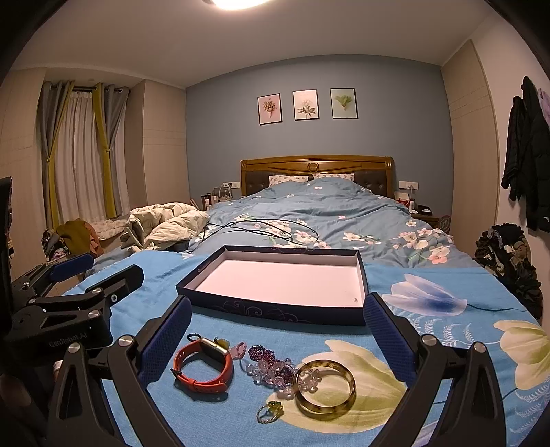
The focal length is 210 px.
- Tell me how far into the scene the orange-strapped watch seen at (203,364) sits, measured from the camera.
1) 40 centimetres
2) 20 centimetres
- 2
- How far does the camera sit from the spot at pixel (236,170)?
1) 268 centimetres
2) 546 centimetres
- 1
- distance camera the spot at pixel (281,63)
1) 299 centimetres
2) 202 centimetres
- 2
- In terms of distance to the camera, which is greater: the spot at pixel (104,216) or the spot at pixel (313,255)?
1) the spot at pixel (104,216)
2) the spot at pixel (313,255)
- 1
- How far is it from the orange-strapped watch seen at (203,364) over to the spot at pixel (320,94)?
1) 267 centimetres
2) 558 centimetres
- 1
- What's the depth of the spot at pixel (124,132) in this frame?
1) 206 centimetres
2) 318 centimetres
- 1
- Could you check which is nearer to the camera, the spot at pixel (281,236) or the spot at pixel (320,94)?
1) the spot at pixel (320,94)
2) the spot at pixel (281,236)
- 2
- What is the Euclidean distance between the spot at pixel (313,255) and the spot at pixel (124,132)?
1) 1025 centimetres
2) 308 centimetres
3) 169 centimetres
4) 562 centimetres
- 2
